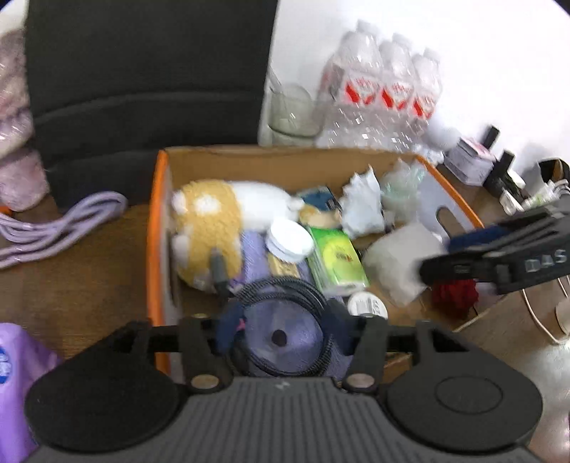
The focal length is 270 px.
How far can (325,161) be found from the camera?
29.7 centimetres

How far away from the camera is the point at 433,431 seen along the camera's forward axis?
0.122 ft

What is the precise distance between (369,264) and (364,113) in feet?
0.737

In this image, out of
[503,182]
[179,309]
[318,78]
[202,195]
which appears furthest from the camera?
[503,182]

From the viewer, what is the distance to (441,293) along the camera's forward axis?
0.247m

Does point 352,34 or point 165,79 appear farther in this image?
point 352,34

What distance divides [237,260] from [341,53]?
0.302m

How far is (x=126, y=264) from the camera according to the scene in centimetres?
22.2

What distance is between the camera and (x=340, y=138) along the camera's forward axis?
36.9cm

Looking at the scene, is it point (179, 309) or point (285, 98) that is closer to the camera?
point (179, 309)

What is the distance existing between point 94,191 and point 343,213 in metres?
0.286

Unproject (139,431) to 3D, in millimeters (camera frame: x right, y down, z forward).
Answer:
(-29, 39, 37)

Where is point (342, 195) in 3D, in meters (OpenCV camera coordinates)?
(0.072, -0.054, 0.323)

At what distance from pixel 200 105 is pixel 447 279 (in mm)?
249

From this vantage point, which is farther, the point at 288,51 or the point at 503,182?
the point at 503,182

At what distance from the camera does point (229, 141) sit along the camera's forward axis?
0.263 metres

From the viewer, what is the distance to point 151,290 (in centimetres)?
13.9

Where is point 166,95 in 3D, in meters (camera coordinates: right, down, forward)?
(-0.110, -0.134, 0.205)

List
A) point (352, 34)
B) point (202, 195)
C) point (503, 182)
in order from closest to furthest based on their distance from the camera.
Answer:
point (202, 195)
point (352, 34)
point (503, 182)

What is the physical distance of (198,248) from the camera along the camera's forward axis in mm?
190

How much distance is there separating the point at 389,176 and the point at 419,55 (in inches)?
8.86

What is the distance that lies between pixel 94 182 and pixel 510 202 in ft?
2.440

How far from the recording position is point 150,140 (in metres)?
0.233
